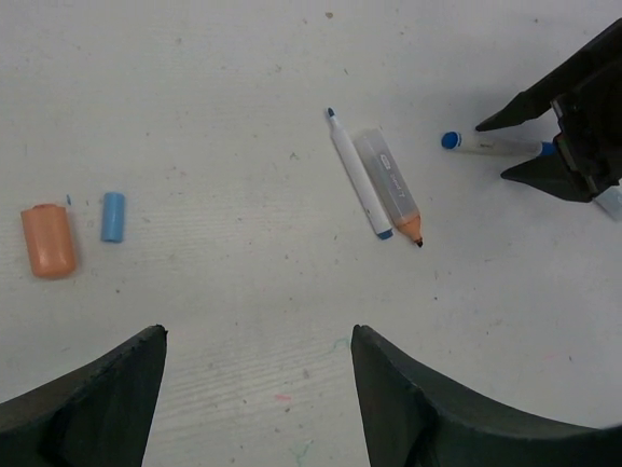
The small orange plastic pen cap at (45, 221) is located 16 cm from the end effector's fingertips.
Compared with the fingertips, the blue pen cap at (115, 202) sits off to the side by 10 cm left.
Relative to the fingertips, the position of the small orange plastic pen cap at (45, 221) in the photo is higher.
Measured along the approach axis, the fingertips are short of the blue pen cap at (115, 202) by 12 cm.
